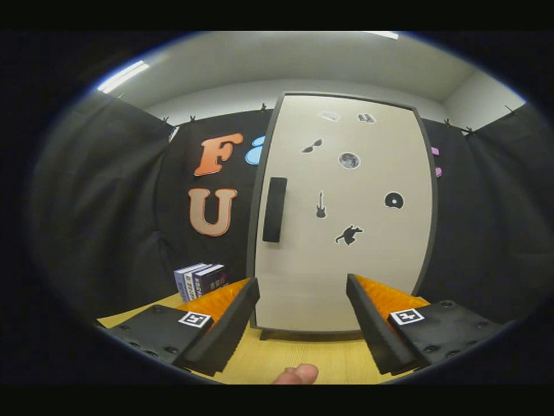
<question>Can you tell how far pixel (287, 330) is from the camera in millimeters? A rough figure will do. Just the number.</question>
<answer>394</answer>
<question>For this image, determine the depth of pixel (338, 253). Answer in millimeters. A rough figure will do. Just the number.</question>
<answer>395</answer>
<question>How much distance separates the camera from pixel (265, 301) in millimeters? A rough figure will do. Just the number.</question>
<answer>409</answer>
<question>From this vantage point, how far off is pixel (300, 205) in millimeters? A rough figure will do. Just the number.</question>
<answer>426</answer>
